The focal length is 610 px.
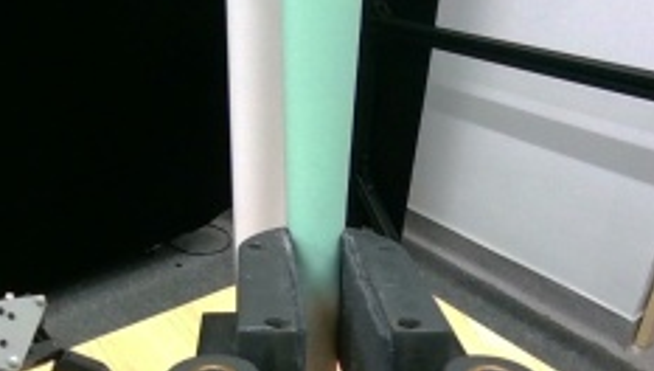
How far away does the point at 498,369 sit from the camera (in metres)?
0.070

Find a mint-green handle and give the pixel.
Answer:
[321, 85]

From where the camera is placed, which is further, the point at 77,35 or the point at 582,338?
the point at 582,338

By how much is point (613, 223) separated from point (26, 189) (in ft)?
4.611

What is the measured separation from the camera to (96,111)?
1.461 m

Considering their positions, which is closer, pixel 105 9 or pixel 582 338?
pixel 105 9

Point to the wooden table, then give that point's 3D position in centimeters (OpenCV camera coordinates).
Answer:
(133, 338), at (-19.1, 15.1, 57.5)

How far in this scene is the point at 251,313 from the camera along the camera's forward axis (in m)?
0.077

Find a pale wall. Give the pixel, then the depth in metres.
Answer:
(568, 206), 1.594 metres

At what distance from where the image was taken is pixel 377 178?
1.649 meters

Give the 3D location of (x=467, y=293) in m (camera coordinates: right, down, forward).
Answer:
(0.400, 0.316, 1.795)

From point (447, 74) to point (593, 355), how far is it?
0.824 meters

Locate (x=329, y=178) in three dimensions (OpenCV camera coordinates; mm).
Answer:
(0, -1, 92)

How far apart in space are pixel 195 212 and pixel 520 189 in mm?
914

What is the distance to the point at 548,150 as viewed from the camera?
158.9cm

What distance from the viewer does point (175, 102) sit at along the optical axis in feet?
5.286

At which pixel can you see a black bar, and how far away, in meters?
(621, 77), 1.095 meters

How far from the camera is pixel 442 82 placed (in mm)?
1768

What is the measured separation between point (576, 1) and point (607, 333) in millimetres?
817

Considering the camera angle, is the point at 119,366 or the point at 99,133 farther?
the point at 99,133

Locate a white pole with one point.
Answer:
(254, 74)

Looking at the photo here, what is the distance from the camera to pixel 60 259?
5.034ft
